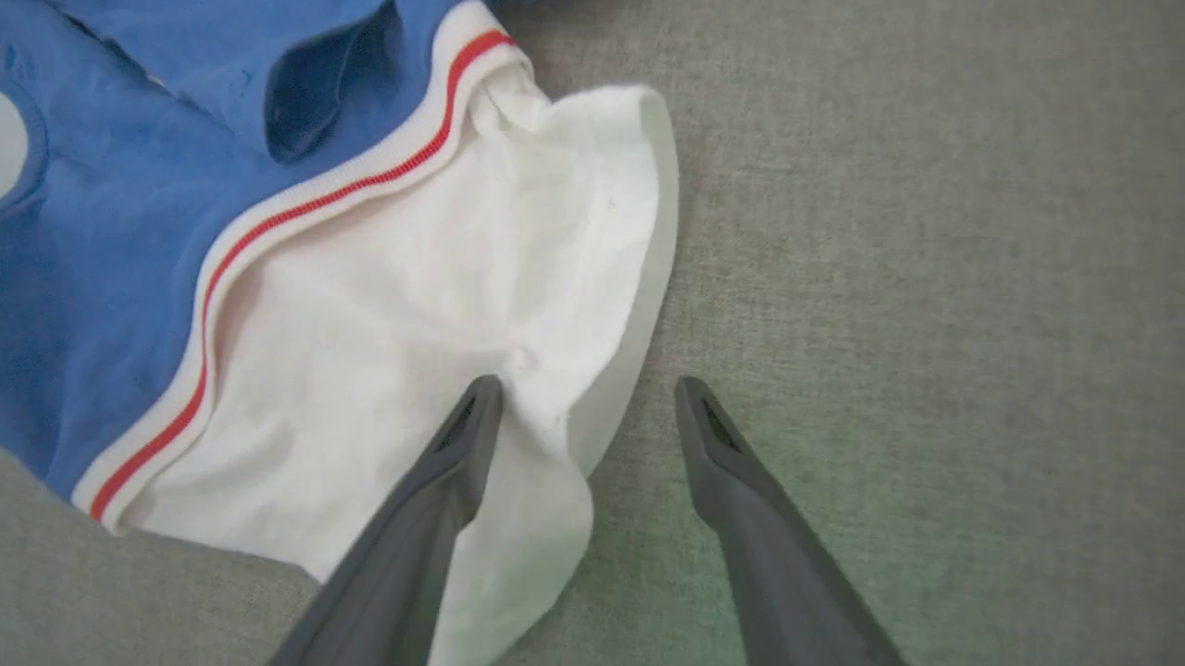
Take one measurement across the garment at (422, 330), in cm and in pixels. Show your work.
Physical size ≈ 13.4 cm
Edges: (301, 565), (543, 96)
Size in the image = √((543 - 301)² + (565 - 96)²) = 528 px
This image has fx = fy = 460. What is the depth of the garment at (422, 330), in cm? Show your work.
Distance from the camera = focal length · physical size / size in the image = 460 · 13.4 / 528 = 11.7 cm
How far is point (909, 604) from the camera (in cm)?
10.0
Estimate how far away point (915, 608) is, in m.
0.10
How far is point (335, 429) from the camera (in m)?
0.12
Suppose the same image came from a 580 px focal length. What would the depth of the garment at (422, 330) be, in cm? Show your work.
Distance from the camera = focal length · physical size / size in the image = 580 · 13.4 / 528 = 14.7 cm
